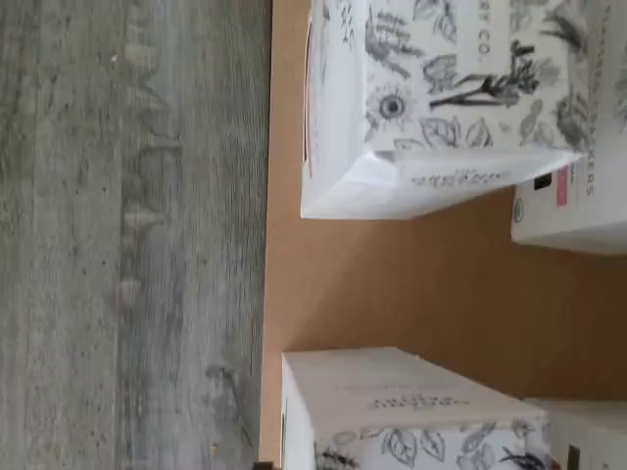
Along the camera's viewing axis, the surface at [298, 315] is 336mm out.
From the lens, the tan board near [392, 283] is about 342mm away.
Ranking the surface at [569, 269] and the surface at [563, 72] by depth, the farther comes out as the surface at [569, 269].
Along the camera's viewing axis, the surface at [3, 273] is 378mm out.
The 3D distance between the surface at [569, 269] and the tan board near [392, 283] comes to 106mm.
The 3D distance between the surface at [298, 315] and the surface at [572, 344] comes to 162mm.
